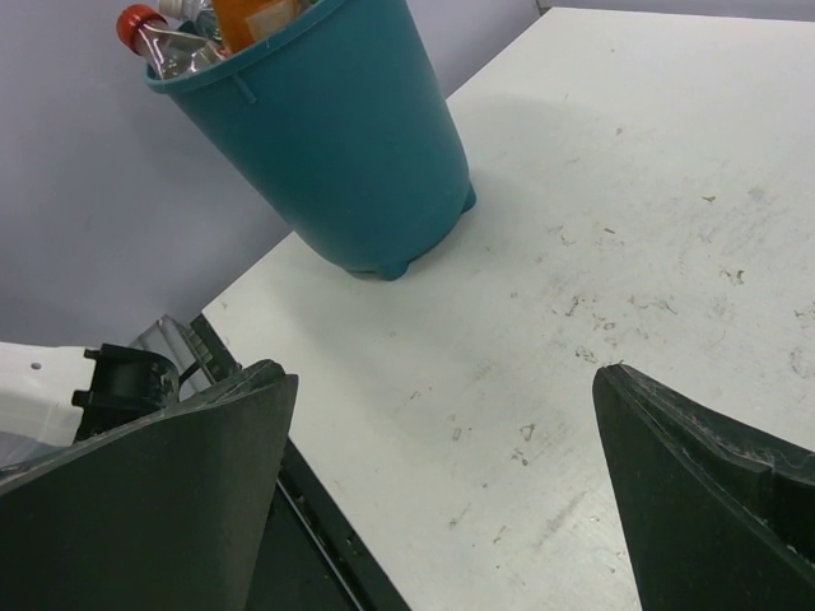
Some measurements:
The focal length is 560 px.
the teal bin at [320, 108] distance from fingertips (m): 0.354
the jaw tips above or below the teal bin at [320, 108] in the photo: below
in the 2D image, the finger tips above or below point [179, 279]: below
